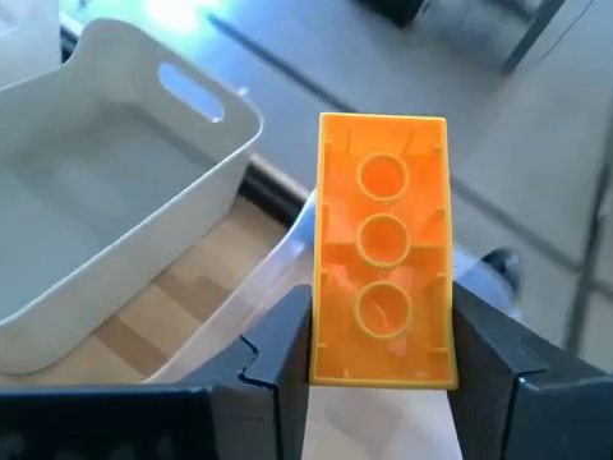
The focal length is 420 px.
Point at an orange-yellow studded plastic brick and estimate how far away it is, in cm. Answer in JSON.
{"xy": [382, 345], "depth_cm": 8.9}
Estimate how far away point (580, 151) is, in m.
2.43
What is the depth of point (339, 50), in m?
2.19
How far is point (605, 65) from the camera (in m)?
3.31
